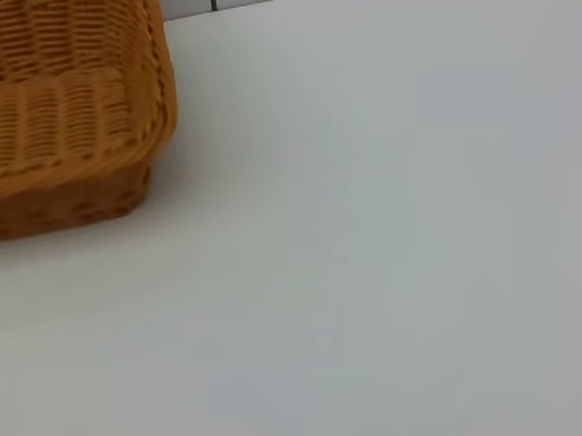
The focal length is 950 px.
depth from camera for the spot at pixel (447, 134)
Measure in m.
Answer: 0.577 meters.
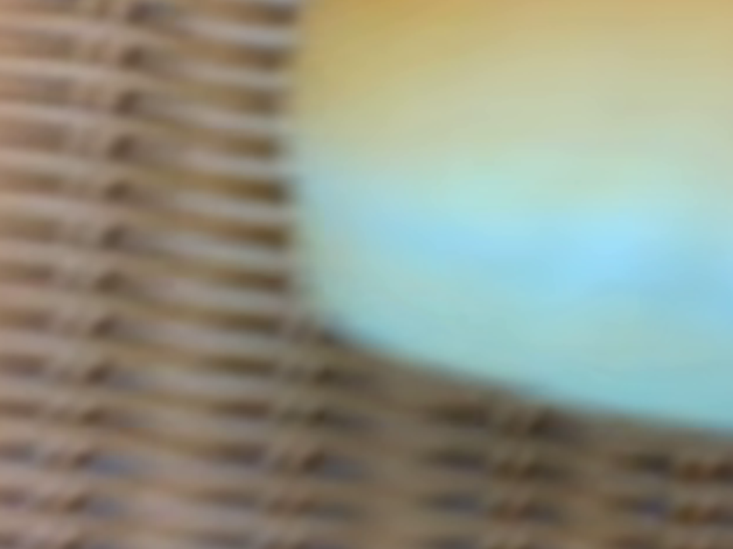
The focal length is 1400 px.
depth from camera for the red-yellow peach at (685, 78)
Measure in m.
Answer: 0.112 meters.
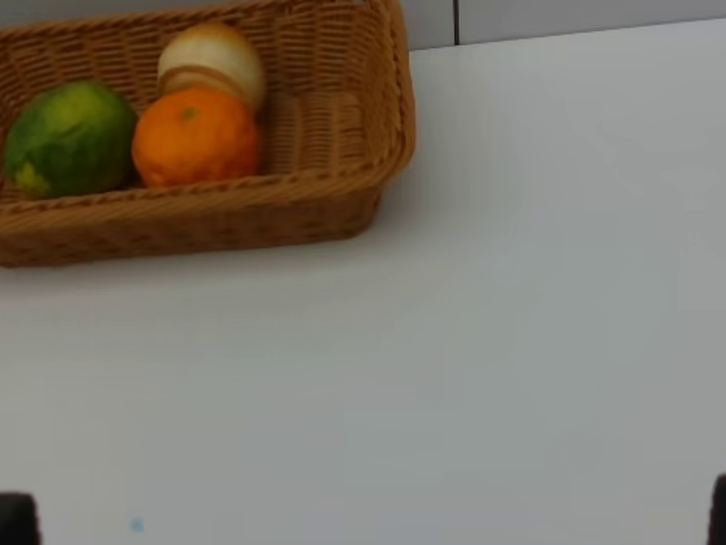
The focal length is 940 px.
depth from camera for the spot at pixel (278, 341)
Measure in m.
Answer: 0.500 meters.
